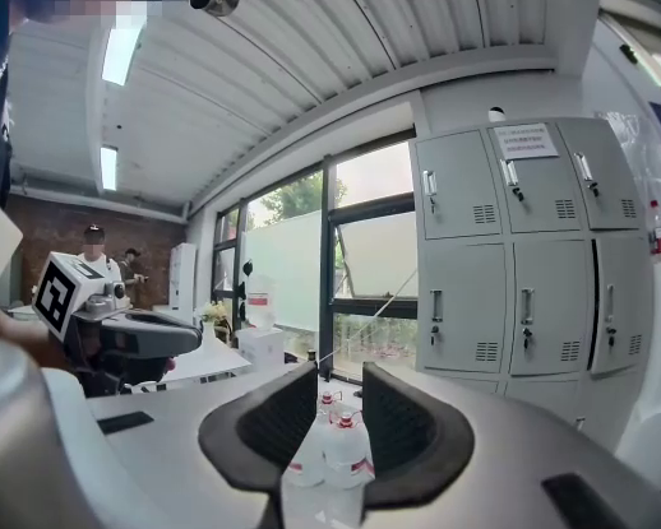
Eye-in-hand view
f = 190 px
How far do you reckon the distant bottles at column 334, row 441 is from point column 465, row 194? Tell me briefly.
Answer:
Roughly 1.29 meters in a straight line.
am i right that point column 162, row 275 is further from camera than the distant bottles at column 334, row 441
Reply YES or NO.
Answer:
YES
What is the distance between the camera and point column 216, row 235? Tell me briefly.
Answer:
About 3.21 meters.
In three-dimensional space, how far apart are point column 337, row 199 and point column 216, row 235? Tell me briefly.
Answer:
~2.54 meters
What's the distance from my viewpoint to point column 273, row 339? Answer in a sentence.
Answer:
It's 1.53 meters away.
